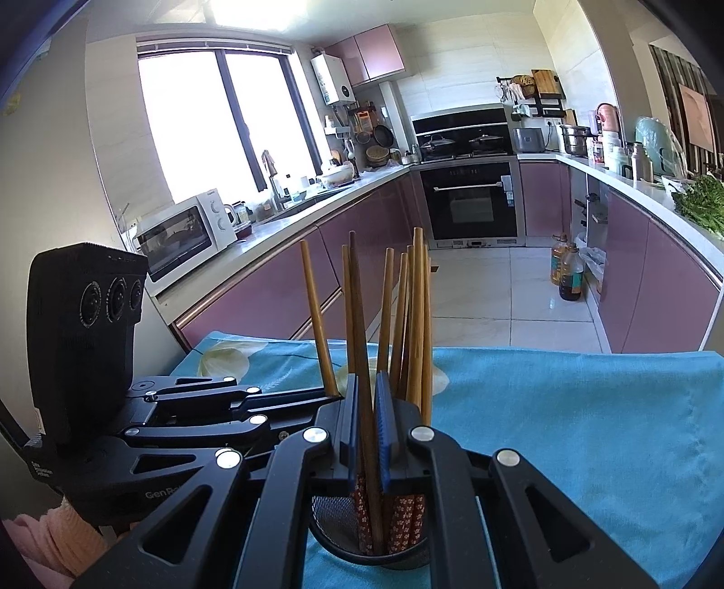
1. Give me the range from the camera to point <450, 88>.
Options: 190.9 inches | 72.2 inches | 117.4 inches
72.2 inches
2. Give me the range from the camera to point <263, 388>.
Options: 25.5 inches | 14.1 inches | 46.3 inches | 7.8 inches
14.1 inches
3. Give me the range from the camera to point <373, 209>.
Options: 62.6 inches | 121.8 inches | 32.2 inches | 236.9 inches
62.6 inches
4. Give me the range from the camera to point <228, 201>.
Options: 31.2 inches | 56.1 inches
56.1 inches
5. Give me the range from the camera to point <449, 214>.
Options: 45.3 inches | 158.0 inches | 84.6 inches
84.6 inches
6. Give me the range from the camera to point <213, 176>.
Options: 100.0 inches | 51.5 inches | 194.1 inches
51.5 inches
